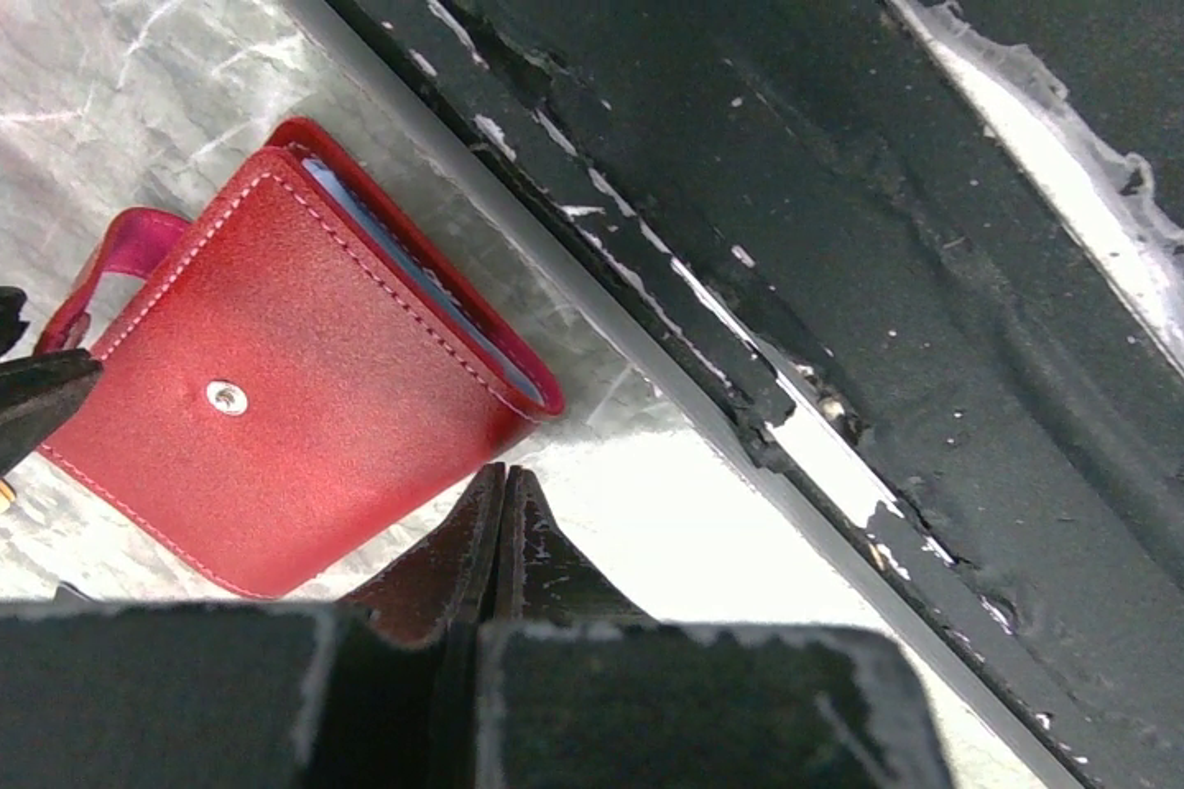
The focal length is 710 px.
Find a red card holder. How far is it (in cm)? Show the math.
Pixel: (303, 398)
Endpoints: (117, 220), (397, 518)
Apparent span = sqrt((397 - 117)**2 + (518 - 220)**2) = 409 px
Real span ~ 8.8 cm
Depth = focal length * real span / apparent span = 710 * 8.8 / 409 = 15.3 cm
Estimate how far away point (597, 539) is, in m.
0.171
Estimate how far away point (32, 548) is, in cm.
24.0
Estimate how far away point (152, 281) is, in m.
0.139
